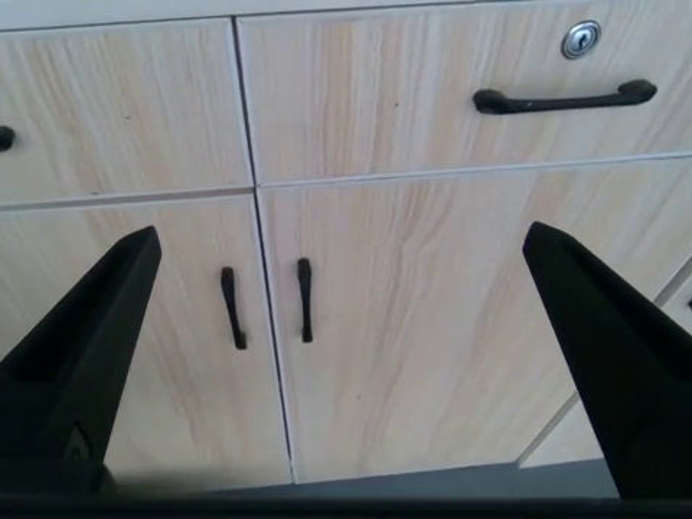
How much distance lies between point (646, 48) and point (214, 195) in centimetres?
35.0

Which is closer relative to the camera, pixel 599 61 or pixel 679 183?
pixel 599 61

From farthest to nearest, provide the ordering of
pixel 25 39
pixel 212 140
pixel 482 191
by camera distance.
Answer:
pixel 482 191, pixel 212 140, pixel 25 39

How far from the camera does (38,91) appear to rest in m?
0.293

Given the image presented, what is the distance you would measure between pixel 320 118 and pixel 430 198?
14.3cm

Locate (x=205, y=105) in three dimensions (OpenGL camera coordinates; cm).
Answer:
(-9.9, 10.8, -32.7)

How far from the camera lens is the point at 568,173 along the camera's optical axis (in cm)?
45.7

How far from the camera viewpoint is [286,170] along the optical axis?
0.389 metres

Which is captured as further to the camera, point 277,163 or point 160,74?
point 277,163

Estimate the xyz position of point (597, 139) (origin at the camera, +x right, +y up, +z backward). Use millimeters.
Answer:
(218, 105, -430)

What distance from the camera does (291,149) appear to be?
0.374 meters

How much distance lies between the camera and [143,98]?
31.3 cm

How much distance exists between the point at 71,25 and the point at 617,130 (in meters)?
0.426

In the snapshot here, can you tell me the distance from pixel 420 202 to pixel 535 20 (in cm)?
17.3

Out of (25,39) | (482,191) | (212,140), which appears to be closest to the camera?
(25,39)

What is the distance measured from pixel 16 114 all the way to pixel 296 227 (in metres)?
0.235

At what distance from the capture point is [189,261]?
45.3 cm

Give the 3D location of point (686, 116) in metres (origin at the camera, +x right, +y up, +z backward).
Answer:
(0.289, 0.122, -0.425)

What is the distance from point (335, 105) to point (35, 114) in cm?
20.8

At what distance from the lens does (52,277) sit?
43.7 centimetres

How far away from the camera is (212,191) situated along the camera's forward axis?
1.275 ft

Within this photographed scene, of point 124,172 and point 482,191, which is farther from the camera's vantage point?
point 482,191

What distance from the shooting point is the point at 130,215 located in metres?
0.391
